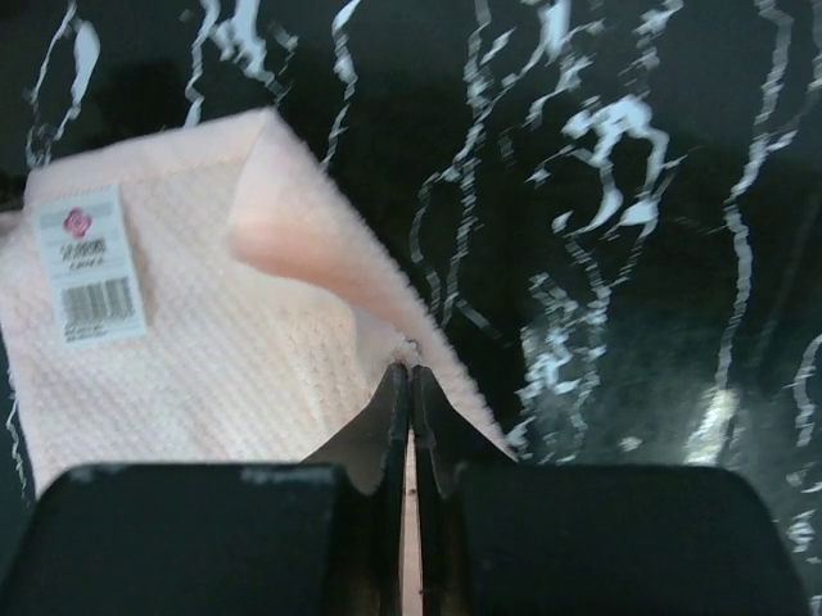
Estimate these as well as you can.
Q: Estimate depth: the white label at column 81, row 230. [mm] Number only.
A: 172
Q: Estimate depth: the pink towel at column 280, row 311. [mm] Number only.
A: 168
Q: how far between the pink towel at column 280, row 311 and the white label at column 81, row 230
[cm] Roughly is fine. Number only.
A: 8
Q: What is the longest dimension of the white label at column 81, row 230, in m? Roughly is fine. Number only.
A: 0.05
